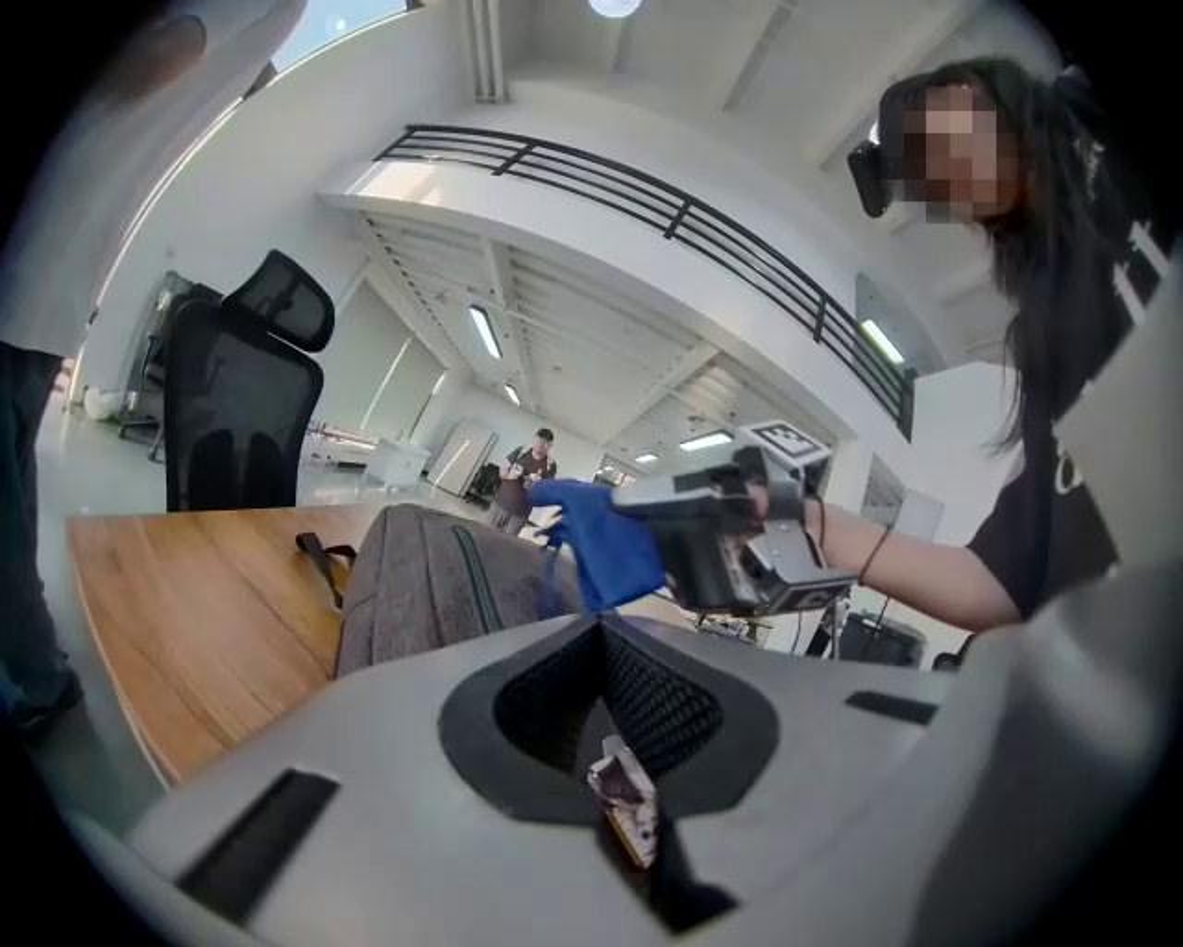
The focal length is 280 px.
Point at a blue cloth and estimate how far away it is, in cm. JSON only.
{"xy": [618, 563], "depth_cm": 19.7}
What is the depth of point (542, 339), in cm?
335.4
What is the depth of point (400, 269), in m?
2.74
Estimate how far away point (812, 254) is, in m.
2.01
